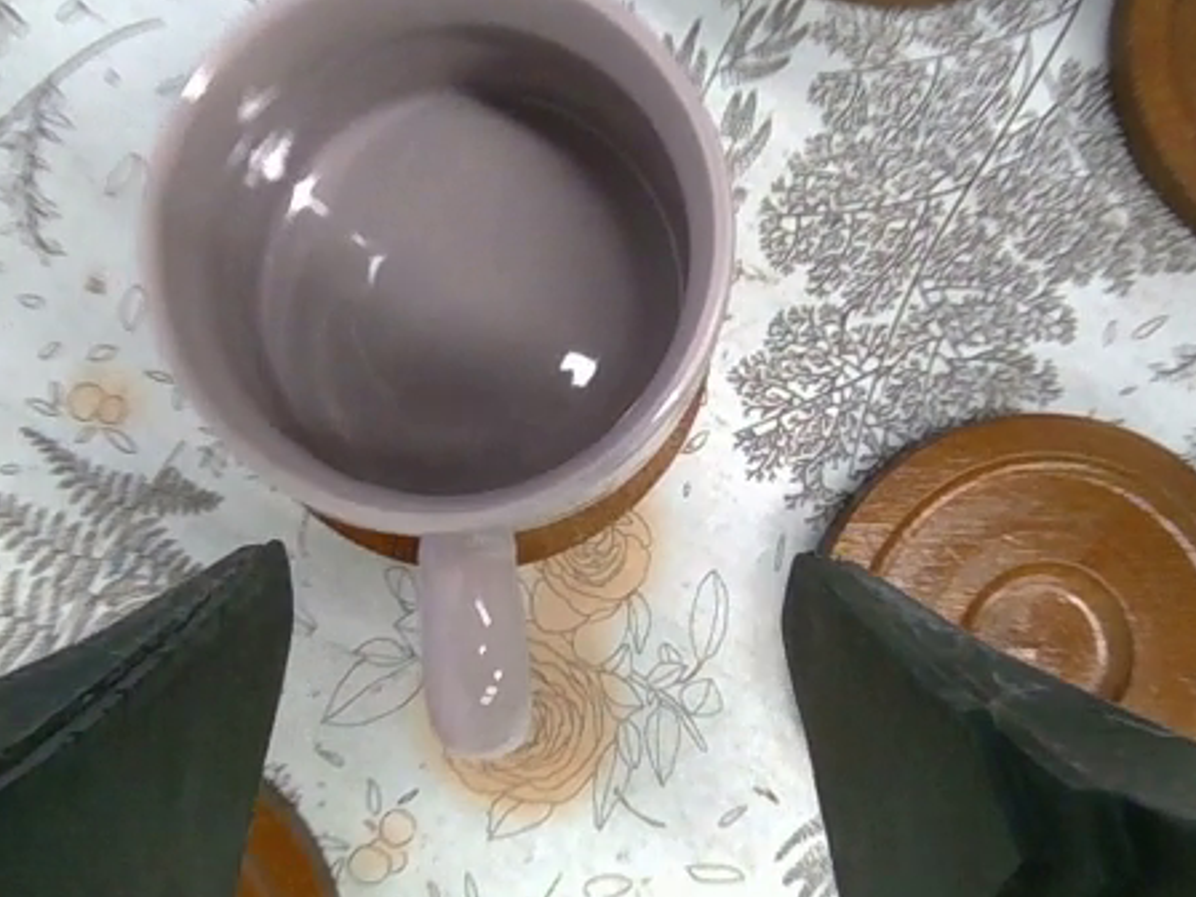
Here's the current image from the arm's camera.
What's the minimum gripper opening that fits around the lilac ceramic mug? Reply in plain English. Just about 3.4 in.
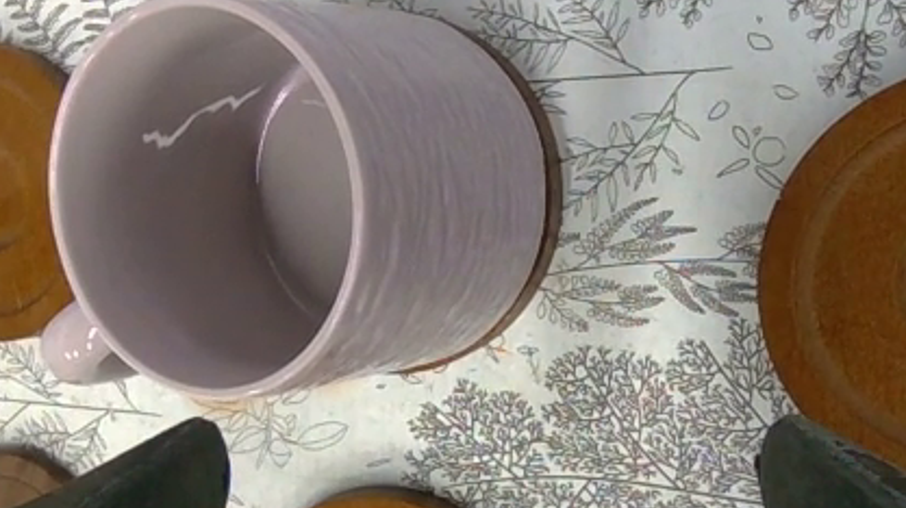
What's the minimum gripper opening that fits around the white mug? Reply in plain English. Just about 3.3 in.
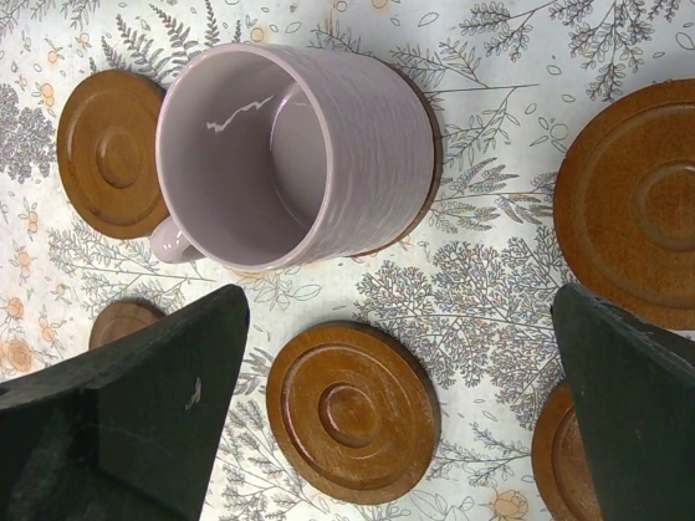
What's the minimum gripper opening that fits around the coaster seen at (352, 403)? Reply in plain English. Just about 4.2 in.
